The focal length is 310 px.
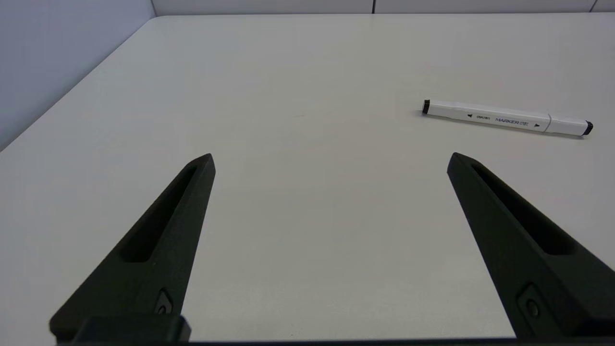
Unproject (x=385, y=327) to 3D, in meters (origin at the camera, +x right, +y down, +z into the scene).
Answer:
(0.040, 0.082, 0.168)

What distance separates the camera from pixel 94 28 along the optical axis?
411 millimetres

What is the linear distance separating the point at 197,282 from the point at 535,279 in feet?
0.570

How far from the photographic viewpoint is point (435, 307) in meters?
0.176

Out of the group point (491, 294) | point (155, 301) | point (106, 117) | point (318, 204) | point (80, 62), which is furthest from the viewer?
point (80, 62)

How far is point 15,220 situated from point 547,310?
0.314 m

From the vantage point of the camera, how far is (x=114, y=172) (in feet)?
0.868

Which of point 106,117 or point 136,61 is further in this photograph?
point 136,61

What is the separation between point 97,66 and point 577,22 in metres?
0.772

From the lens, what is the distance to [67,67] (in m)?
0.372

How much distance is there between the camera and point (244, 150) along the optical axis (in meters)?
0.285

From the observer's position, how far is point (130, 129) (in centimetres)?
31.1

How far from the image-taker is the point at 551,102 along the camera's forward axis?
13.44 inches

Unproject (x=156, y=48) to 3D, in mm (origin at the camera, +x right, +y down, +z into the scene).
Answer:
(-236, -195, 466)

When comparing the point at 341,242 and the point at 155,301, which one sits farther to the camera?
the point at 341,242

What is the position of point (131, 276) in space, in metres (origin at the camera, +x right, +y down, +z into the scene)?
(-0.040, 0.022, 0.068)

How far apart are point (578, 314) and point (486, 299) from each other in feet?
0.437

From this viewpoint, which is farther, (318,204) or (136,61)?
(136,61)

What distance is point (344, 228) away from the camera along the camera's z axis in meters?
0.219

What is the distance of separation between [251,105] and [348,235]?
0.654ft

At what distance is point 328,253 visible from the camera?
8.00 inches

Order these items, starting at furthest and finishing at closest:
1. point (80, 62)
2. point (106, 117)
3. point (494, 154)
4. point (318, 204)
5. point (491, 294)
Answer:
point (80, 62) > point (106, 117) > point (494, 154) > point (318, 204) > point (491, 294)
